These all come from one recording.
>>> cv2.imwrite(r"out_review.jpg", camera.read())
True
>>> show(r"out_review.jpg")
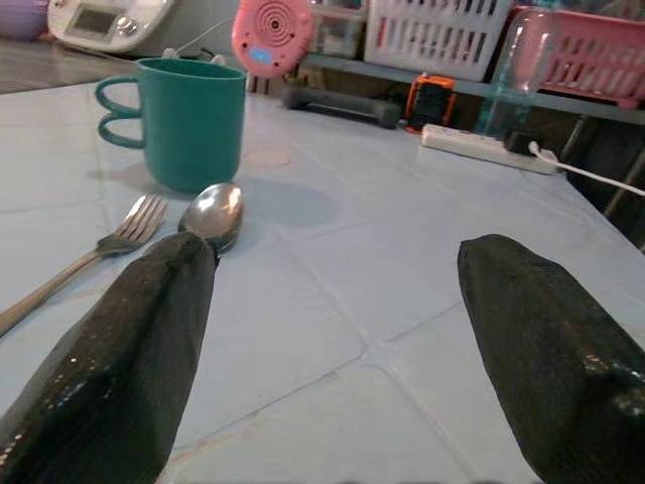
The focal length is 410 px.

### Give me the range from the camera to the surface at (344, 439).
~6.2 inches.

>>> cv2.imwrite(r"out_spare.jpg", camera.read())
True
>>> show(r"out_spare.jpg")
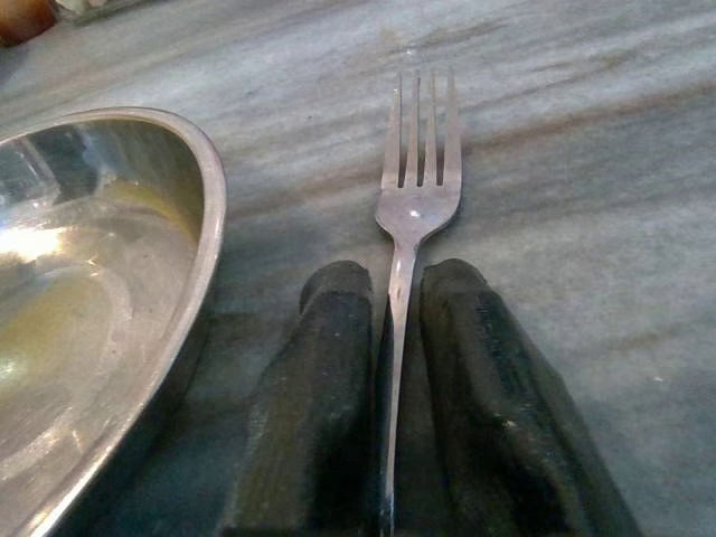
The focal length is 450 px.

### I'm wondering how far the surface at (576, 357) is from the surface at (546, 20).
~5.1 inches.

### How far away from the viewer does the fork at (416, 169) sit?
~4.8 inches.

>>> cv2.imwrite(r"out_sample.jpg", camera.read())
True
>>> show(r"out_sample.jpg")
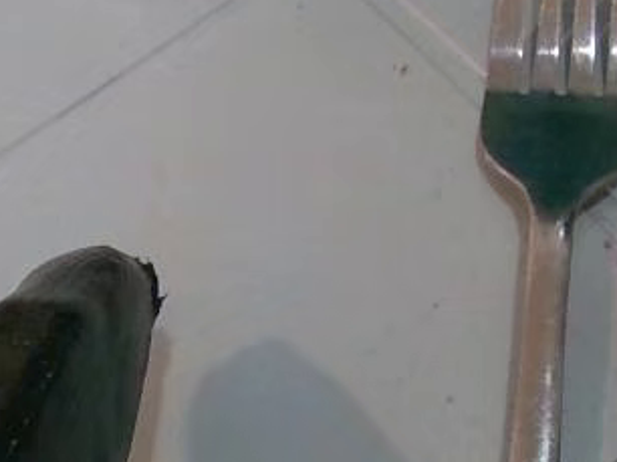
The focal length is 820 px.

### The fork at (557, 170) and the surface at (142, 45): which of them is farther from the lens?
The surface at (142, 45).

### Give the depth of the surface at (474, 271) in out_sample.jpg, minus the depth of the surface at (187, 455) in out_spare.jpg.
1.1 inches.

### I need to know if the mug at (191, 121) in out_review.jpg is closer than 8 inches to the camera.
No.

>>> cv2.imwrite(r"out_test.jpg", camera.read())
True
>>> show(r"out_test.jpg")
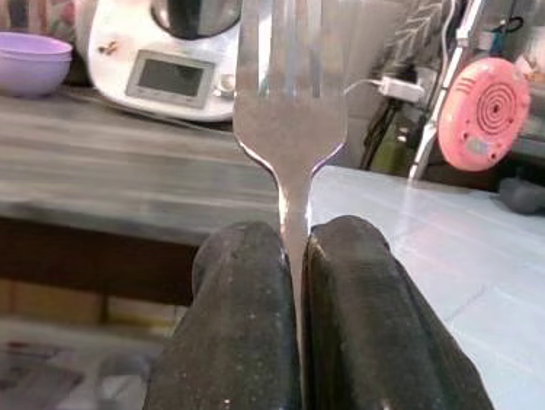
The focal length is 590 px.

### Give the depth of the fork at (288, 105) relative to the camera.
~4.9 inches.

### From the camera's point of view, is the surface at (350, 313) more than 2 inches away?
Yes.

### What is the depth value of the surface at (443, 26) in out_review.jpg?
~25.9 inches.

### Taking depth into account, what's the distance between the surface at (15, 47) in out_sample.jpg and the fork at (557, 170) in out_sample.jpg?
~4.4 inches.

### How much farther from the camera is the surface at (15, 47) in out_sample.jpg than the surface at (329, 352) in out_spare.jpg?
3.8 inches.

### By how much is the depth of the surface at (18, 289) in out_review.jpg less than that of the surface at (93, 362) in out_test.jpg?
30.7 inches.

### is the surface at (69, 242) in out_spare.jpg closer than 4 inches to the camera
No.

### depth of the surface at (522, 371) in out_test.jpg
~14.8 inches.

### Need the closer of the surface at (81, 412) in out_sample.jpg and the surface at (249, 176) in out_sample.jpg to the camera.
The surface at (81, 412) in out_sample.jpg.

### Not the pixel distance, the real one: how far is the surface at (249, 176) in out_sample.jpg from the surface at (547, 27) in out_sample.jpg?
~2.1 inches.

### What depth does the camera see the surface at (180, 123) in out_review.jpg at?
~11.3 inches.

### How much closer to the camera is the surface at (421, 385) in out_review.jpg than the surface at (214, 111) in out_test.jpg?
26.3 inches.

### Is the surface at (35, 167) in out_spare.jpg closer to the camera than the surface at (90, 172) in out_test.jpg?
Yes.

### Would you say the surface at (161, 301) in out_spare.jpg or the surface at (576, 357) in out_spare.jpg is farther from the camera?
The surface at (161, 301) in out_spare.jpg.

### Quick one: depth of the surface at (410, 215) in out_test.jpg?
~26.5 inches.

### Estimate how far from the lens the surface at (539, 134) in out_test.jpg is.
~34.4 inches.

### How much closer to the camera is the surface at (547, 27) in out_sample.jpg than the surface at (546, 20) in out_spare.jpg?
1.0 inches.

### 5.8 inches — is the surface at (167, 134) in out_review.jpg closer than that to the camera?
No.

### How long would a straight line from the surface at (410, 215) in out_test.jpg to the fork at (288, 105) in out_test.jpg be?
~22.4 inches.

